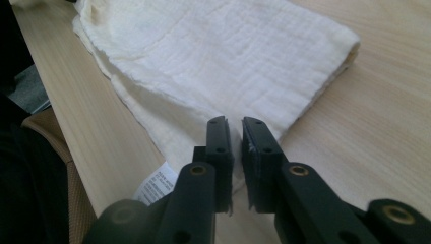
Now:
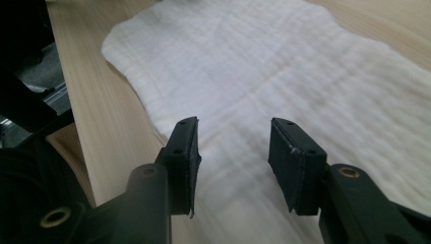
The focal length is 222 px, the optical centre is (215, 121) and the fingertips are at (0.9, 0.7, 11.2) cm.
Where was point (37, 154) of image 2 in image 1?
[14, 133]
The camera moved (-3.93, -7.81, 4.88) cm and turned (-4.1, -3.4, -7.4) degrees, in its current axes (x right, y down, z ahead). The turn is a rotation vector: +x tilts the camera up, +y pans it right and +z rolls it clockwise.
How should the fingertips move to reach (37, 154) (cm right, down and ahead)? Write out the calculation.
Same point in image 1: (14, 133)
Lens distortion: small
With the camera's turn undone = (14, 133) rotated by (4.1, 3.4, 7.4) degrees = (37, 93)
Disparity in y = 93 - 154 = -61 px
Pixels from centre = 93 - 121 = -28 px
Depth = (focal length * move down - pixels from centre * move ahead) / disparity = (222 * (-7.81) - (-28) * 4.88) / (-61) = (-1733.82 - (-136.64)) / (-61) = -1597.18 / (-61) = 26.2 cm
Right of the camera ≈ -21.3 cm
Down from the camera ≈ 3.9 cm
From the fingertips = (right, down, depth) - fingertips = (-21.3, 3.9, 26.2) - (0.9, 0.7, 11.2) = (-22.2, 3.2, 15.0) cm
Between the fingers? no
